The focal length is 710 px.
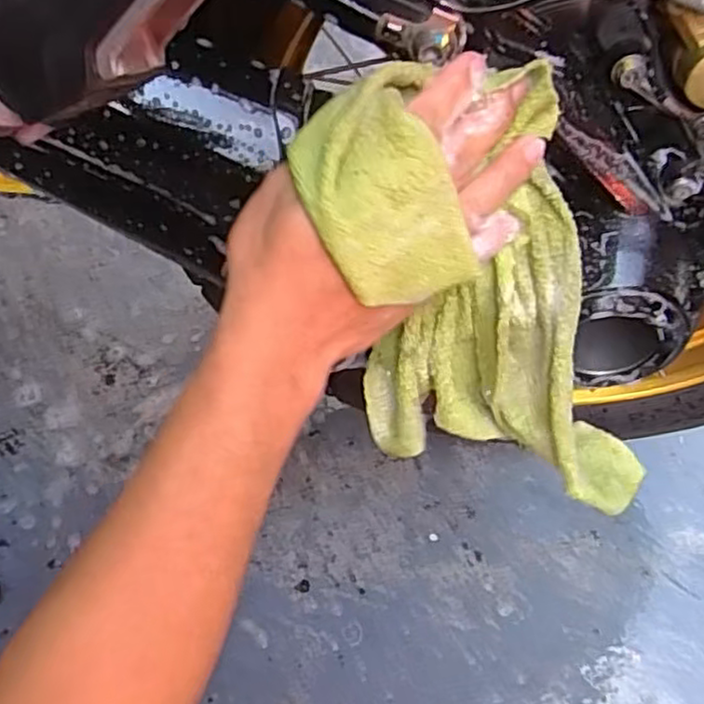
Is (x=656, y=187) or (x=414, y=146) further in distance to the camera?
(x=656, y=187)

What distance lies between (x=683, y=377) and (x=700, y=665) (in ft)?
0.85

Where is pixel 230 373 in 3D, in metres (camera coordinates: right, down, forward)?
(-0.053, 0.010, 0.307)

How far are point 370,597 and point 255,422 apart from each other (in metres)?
0.40

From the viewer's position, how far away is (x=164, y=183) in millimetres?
357

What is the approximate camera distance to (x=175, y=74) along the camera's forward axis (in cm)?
34.0

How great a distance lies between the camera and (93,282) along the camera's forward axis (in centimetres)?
86.1

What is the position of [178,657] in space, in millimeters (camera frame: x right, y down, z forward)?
(-68, 120, 276)

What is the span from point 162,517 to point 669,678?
20.95 inches

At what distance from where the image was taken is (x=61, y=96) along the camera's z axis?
0.644 feet

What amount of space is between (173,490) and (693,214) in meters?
0.30

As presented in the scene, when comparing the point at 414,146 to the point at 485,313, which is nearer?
the point at 414,146

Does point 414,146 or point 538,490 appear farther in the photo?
point 538,490

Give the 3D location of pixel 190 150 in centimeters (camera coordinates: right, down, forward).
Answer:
(-7.9, -9.8, 34.4)

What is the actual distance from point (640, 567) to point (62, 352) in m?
0.65

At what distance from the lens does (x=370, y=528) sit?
690mm

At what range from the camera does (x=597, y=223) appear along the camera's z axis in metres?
0.38

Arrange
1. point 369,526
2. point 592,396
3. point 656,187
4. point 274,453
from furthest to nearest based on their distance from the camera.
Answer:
point 369,526
point 592,396
point 656,187
point 274,453

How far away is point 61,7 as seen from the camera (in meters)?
0.18

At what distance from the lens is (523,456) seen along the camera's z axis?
75.4cm

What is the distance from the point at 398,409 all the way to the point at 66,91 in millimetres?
254

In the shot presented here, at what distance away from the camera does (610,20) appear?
0.37m

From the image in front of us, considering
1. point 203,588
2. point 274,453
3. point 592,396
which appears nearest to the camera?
point 203,588
